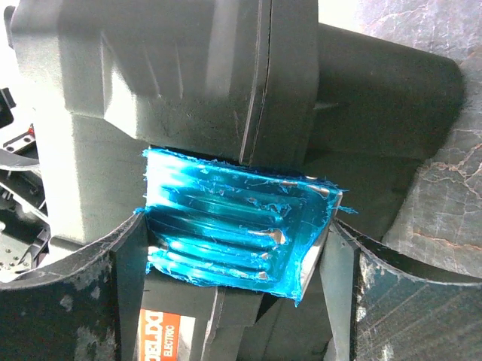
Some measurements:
Tell me the distance between the camera and the ridged blue plastic side latch. In cm, please. A rough figure will do.
~12 cm
I want to know how far the red label is from the camera. In cm, please. A rough figure will do.
~18 cm
lateral offset of the red label from the gripper fingers in cm? A rough figure will do.
Left 5 cm
